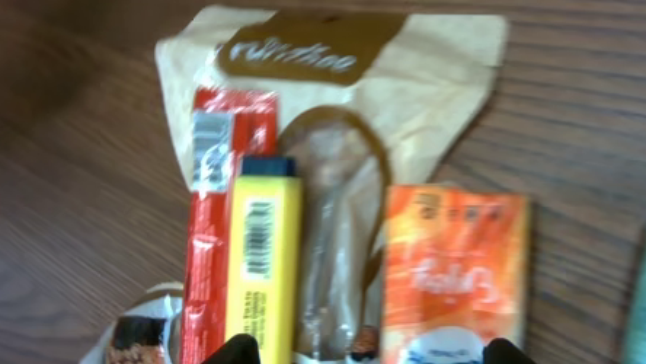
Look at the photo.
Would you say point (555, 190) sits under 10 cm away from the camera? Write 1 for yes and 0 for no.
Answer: 0
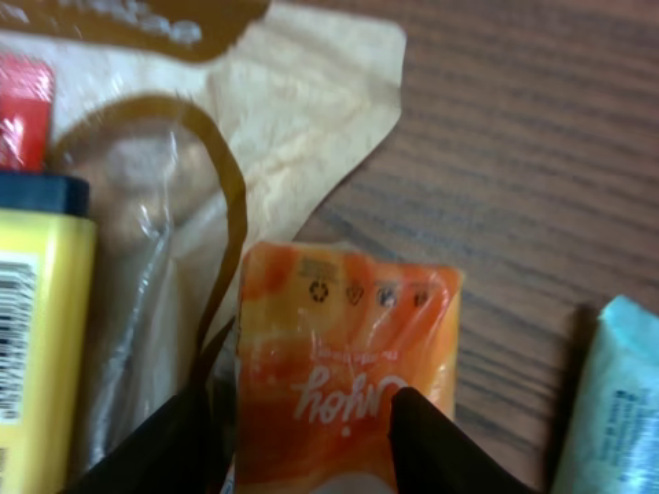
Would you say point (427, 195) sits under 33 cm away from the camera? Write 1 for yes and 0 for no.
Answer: 1
